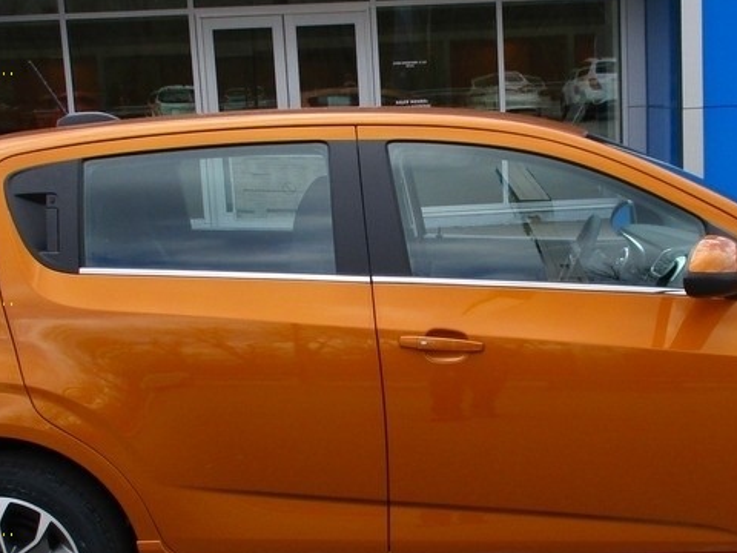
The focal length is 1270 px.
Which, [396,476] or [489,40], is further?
[489,40]

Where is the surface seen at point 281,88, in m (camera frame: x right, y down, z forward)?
(-0.99, -2.17, 15.07)

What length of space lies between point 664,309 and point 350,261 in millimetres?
1017

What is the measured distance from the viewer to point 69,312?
4.15 metres

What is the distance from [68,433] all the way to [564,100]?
11860 mm

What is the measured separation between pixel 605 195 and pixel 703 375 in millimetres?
685

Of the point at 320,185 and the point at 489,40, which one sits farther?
the point at 489,40

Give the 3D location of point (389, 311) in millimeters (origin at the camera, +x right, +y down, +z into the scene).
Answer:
(67, 110, 4044)

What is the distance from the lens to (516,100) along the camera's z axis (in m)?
15.3

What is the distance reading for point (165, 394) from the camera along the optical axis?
4.08 m

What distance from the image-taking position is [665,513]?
4.02 m

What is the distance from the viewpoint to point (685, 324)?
3.97 metres

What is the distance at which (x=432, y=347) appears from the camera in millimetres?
3981

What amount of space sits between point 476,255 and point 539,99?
11.4 m

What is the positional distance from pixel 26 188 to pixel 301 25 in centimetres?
1091

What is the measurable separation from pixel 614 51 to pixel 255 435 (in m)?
11.9

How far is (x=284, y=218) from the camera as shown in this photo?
4.25 m

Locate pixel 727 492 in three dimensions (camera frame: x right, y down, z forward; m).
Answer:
(1.15, 0.69, 3.99)

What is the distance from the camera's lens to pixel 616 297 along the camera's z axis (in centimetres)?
403

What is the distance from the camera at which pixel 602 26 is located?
15015mm
